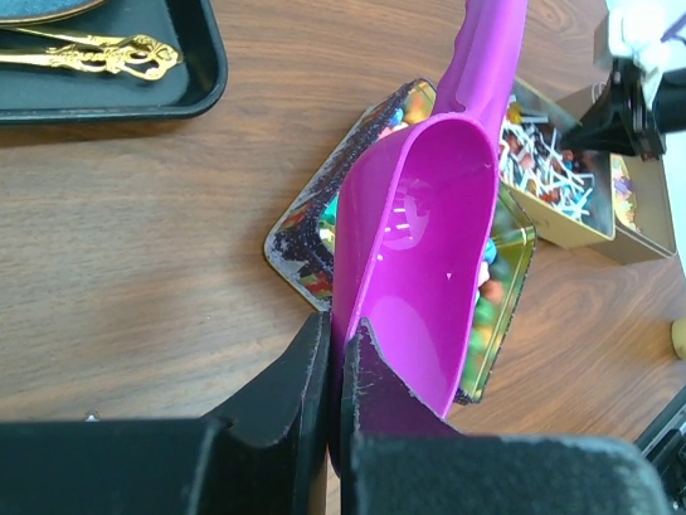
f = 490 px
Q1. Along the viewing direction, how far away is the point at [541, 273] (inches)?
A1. 19.7 inches or so.

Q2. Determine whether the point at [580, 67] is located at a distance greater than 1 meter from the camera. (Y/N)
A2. N

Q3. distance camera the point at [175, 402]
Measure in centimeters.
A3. I'd say 25.6 centimeters.

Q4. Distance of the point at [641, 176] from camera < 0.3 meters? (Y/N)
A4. N

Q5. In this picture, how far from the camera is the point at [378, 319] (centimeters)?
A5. 16.7 centimeters from the camera.

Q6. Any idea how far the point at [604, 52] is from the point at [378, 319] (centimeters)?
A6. About 33.8 centimeters.

